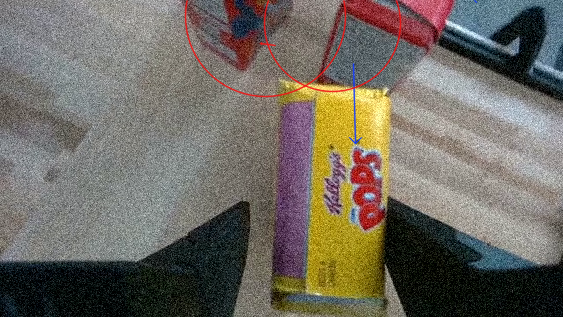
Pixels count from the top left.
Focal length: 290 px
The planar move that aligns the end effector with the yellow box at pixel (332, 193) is 0.1 inches to the right and 0.6 inches up.
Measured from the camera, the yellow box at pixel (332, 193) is 3.4 inches away.
